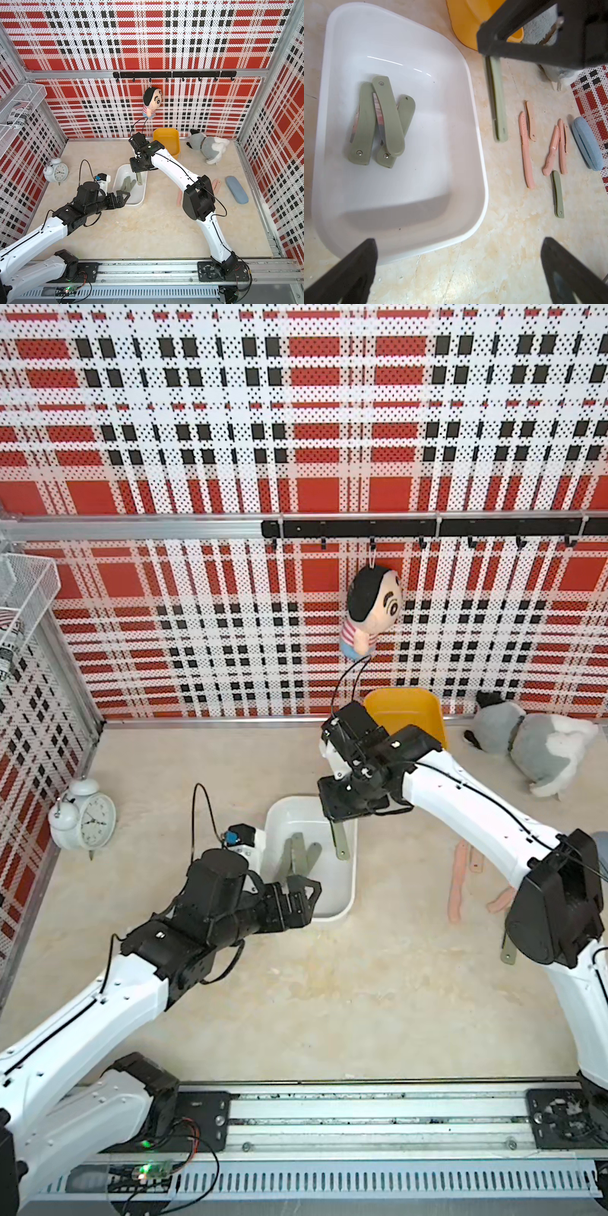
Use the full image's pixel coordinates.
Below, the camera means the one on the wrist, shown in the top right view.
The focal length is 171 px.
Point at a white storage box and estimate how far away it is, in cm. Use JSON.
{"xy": [423, 248], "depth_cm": 15.3}
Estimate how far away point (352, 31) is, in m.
0.196
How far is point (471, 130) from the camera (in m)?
0.229
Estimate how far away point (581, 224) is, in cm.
42.2
